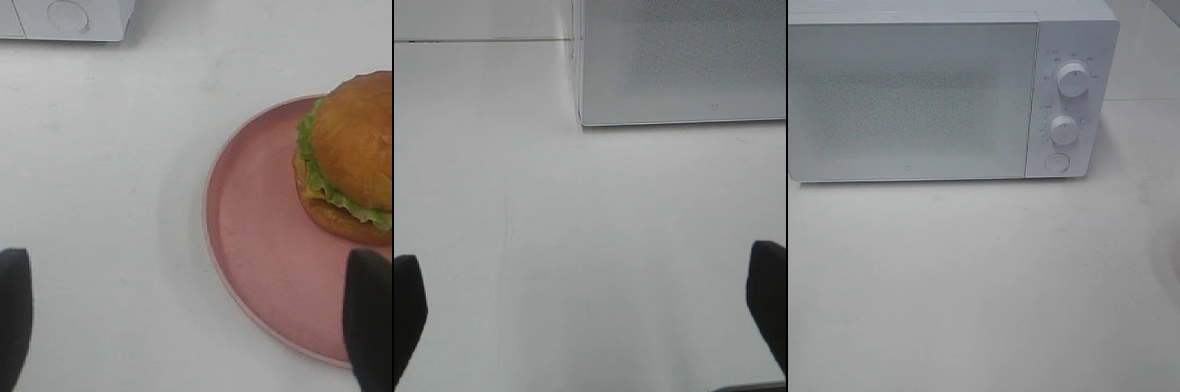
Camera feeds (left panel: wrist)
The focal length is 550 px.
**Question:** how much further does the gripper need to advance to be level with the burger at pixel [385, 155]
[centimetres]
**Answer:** 20.1

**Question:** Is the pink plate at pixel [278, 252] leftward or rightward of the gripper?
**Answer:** right

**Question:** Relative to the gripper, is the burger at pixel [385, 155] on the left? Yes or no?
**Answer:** no

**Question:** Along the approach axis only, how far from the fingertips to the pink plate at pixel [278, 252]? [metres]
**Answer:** 0.237

